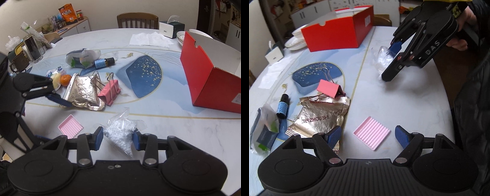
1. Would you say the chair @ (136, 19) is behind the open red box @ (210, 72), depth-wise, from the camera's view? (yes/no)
Yes.
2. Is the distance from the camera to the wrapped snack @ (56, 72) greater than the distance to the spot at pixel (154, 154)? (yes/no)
Yes.
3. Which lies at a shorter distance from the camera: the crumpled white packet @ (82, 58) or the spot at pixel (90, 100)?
The spot at pixel (90, 100).
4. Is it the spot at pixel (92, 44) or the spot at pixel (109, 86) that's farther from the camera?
The spot at pixel (92, 44).
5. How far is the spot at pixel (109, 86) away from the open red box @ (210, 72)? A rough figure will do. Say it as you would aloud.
Twenty centimetres.
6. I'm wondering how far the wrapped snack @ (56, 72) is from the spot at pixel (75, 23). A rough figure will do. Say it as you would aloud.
One hundred five centimetres.
